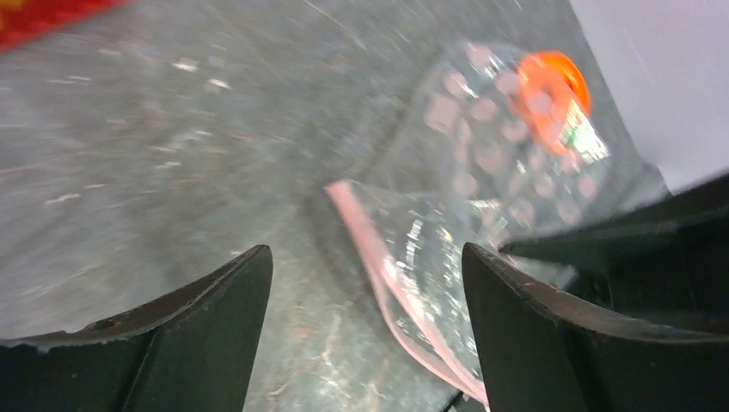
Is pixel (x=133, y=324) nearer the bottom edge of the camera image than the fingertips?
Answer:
yes
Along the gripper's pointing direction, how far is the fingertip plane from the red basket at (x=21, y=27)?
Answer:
12.9 centimetres
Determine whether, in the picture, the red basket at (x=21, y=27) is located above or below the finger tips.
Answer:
above
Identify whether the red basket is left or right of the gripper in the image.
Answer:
left
